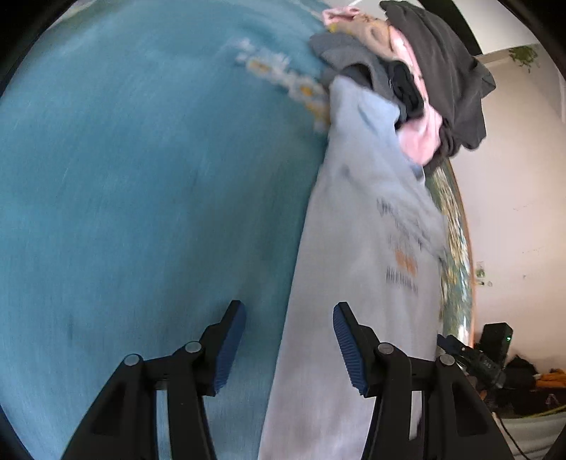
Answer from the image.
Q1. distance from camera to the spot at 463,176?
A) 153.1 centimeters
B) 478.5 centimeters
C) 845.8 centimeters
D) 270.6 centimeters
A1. A

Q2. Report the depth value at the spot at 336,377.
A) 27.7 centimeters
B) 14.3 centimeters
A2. B

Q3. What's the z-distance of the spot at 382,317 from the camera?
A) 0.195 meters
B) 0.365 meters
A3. A

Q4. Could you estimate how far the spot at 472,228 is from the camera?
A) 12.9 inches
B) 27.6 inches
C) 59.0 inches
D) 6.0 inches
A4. C

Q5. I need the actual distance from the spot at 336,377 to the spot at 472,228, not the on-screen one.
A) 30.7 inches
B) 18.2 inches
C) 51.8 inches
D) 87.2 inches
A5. D

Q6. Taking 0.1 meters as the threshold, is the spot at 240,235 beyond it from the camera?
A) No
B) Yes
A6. B

